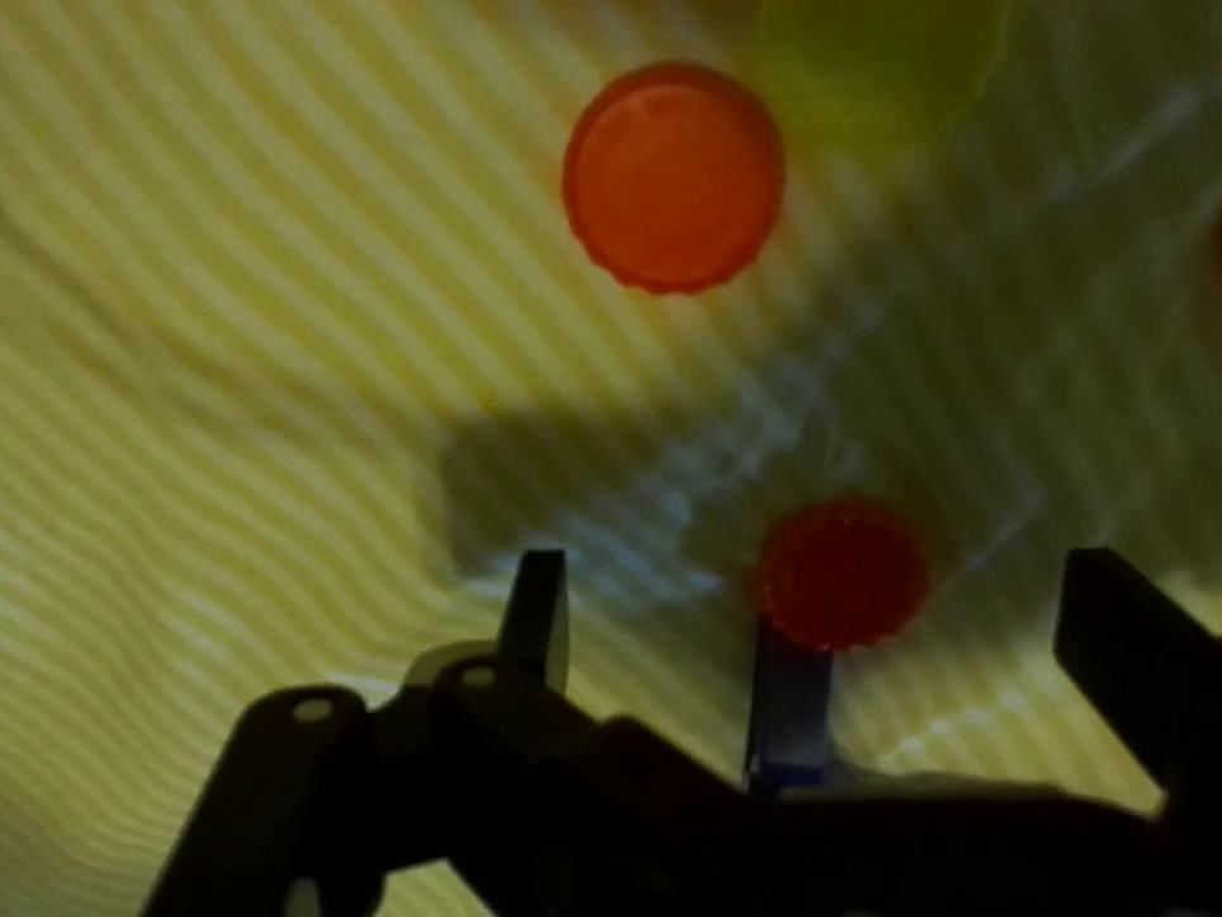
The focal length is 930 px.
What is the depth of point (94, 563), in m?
0.188
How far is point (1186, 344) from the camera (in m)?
0.143
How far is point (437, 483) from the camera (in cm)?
17.1
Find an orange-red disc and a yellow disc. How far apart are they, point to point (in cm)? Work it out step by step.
Orange-red disc: at (672, 177), depth ≈ 13.4 cm
Yellow disc: at (885, 63), depth ≈ 12.3 cm
Offset across the image ≈ 3.0 cm
Depth offset = 13.4 - 12.3 = 1.1 cm
Straight-line distance = √(offset across the image² + depth offset²) = √(3.0² + 1.1²) = 3.2 cm
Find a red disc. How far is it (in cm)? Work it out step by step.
Location: (845, 576)
Edge pixels: (759, 608), (917, 545)
Size in the image = √((917 - 759)² + (608 - 545)²) = 170 px
Physical size ≈ 3.2 cm
Distance = focal length · physical size / size in the image = 930 · 3.2 / 170 = 17.5 cm
